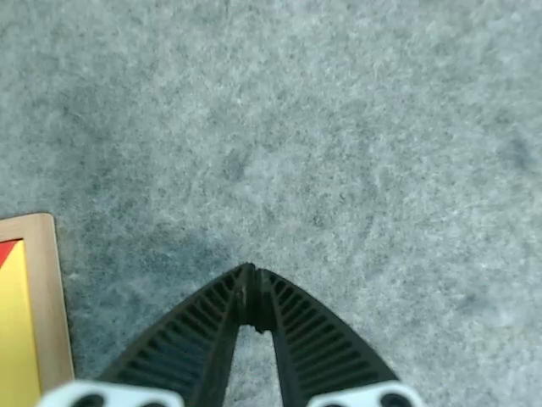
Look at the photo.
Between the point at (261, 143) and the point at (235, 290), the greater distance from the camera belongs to the point at (261, 143).
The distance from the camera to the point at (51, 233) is 17.1 cm.
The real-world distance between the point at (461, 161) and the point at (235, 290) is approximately 10.1 cm.
